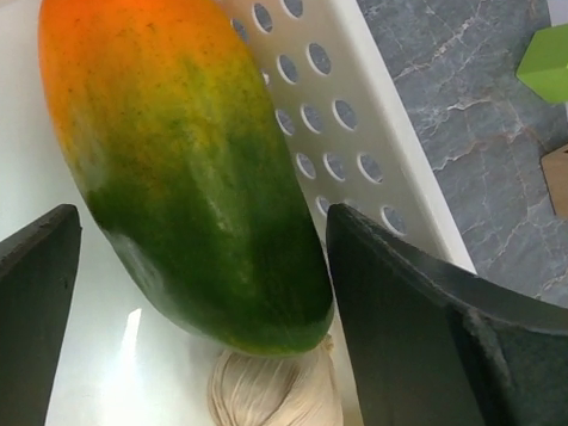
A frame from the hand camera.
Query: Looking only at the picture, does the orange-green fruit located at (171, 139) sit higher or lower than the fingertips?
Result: higher
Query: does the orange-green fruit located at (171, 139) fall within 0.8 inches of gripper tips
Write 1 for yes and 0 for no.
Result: 0
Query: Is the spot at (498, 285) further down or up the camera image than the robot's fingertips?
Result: down
